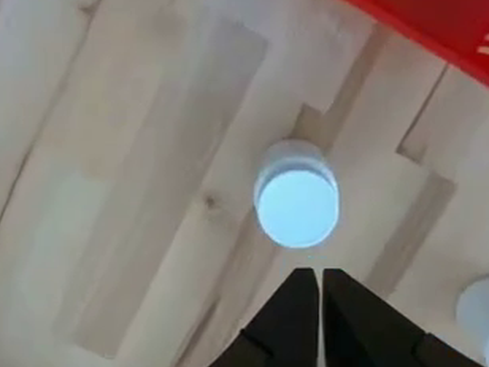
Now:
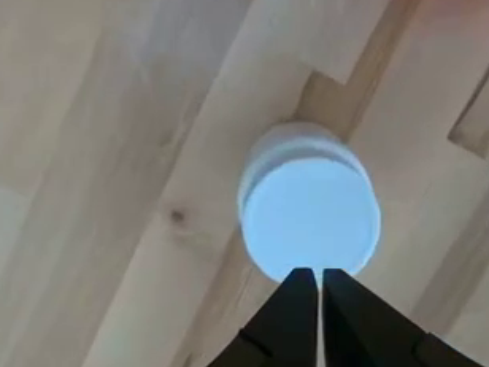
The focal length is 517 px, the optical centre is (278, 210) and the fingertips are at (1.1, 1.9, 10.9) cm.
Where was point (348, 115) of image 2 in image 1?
[328, 135]
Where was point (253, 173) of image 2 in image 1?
[265, 176]
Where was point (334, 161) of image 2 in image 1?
[313, 173]
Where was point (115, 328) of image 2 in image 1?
[164, 278]
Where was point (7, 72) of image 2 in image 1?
[98, 101]
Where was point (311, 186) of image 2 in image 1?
[299, 191]
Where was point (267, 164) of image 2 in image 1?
[271, 171]
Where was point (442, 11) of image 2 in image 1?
[391, 66]
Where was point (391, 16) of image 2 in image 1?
[358, 68]
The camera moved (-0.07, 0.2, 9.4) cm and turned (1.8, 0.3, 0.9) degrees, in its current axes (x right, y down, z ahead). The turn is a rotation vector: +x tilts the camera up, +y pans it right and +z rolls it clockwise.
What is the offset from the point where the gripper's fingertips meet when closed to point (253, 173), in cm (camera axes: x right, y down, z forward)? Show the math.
Match in image 1: (265, 176)
Lens distortion: small, but the shift is too small to rely on once the turn is undone
Estimated depth ≈ 15.5 cm
Right of the camera = (x - centre x) · depth / focal length = (253 - 278) · 15.5 / 517 = -0.7 cm
Down from the camera = (y - centre y) · depth / focal length = (173 - 210) · 15.5 / 517 = -1.1 cm
From the fingertips = (right, down, depth) - fingertips = (-0.7, -1.1, 15.5) - (1.1, 1.9, 10.9) = (-1.8, -3.0, 4.6) cm
Between the fingers? no
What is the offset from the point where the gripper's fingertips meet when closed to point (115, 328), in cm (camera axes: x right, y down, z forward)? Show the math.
Match in image 1: (164, 278)
Lens distortion: small
With the camera's turn undone = (164, 278) rotated by (-1.8, -0.3, -0.9) degrees = (162, 297)
Disparity in x = 162 - 115 = 47 px
Pixels from centre = 162 - 278 = -116 px
Depth = (focal length · move right - pixels from centre · move ahead) / disparity = (517 · (-0.07) - (-116) · 9.4) / 47 = (-36.19 - (-1090.4)) / 47 = 1054.21 / 47 = 22.4 cm
Right of the camera = (x - centre x) · depth / focal length = (115 - 278) · 22.4 / 517 = -7.1 cm
Down from the camera = (y - centre y) · depth / focal length = (328 - 210) · 22.4 / 517 = 5.1 cm
From the fingertips = (right, down, depth) - fingertips = (-7.1, 5.1, 22.4) - (1.1, 1.9, 10.9) = (-8.2, 3.2, 11.5) cm
Between the fingers? no
